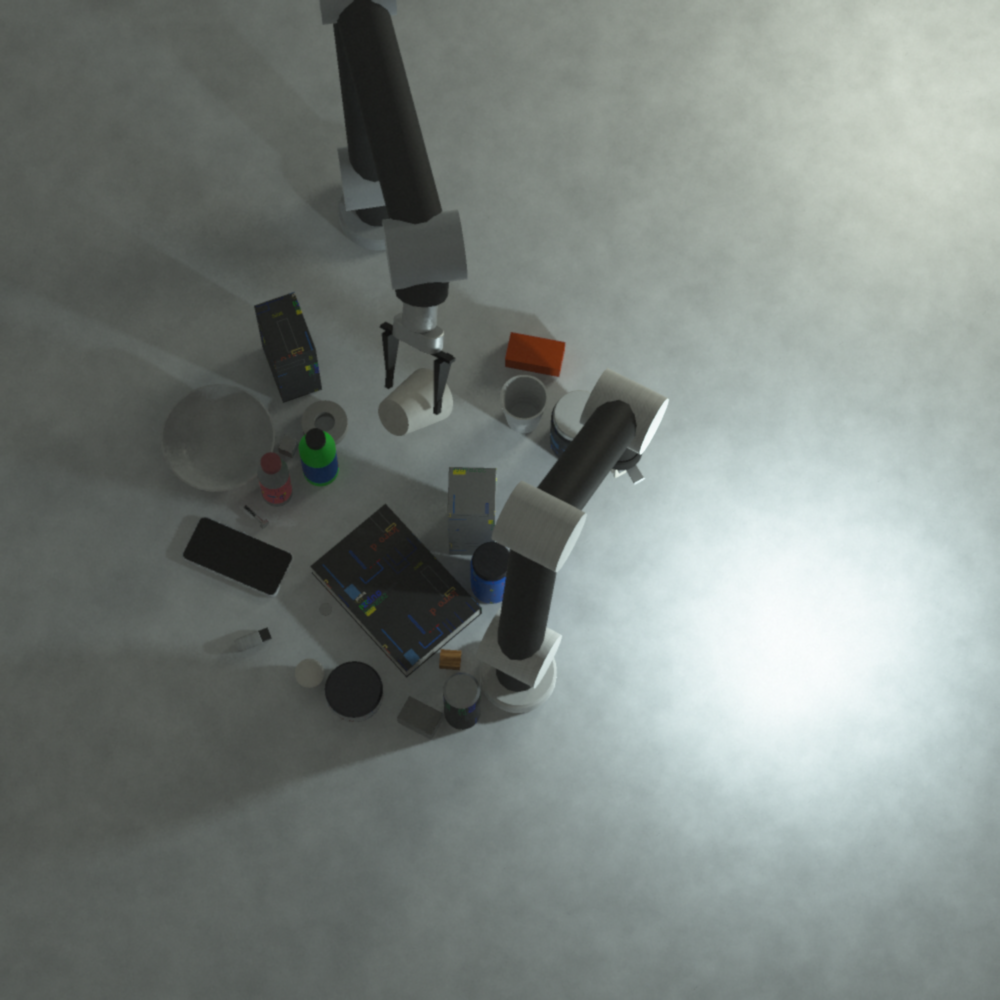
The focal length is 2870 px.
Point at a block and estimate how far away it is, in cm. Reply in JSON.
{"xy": [420, 717], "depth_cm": 416.9}
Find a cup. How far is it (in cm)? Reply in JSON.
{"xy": [524, 402], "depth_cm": 435.0}
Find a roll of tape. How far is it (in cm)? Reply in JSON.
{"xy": [330, 412], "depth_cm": 433.0}
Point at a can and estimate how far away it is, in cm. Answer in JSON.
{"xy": [462, 700], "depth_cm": 407.1}
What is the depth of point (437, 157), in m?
4.485
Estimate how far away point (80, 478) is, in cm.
431.6
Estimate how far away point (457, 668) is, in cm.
421.4
